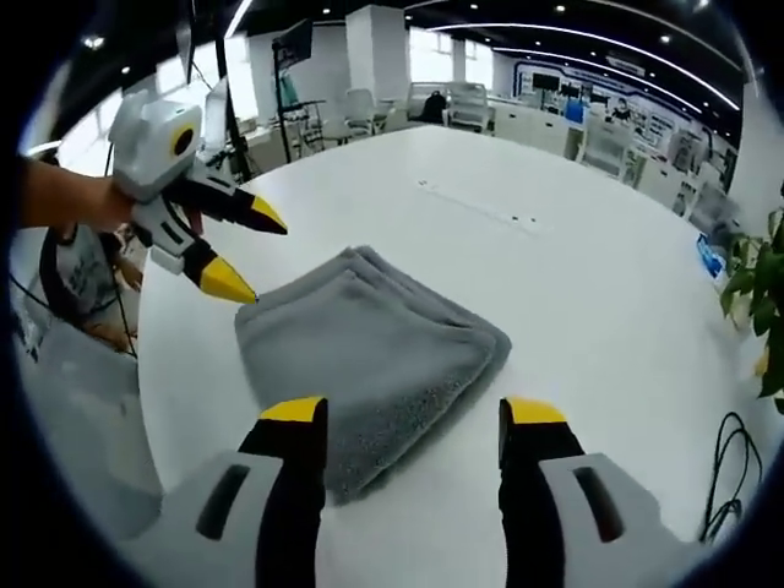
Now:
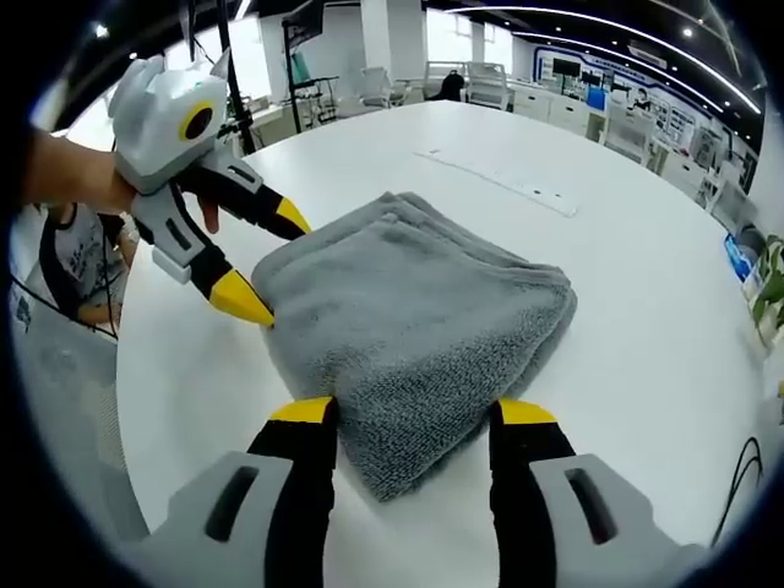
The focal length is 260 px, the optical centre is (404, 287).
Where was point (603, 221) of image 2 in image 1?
[571, 239]
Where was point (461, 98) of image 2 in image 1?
[443, 119]
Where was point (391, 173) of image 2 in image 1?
[384, 205]
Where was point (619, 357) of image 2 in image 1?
[582, 351]
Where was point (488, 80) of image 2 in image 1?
[469, 98]
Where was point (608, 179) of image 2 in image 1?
[580, 198]
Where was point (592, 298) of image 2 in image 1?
[557, 306]
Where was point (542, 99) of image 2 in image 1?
[521, 117]
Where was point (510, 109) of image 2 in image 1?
[491, 128]
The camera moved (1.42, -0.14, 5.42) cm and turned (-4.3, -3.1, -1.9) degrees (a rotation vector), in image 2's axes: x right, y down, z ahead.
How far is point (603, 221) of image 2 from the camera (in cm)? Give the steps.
Match in image 1: (571, 239)
Lens distortion: too large to triangulate
Estimated depth ≈ 26.6 cm
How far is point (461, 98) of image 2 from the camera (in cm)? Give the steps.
Match in image 1: (443, 119)
Lens distortion: too large to triangulate
Estimated depth ≈ 205.1 cm
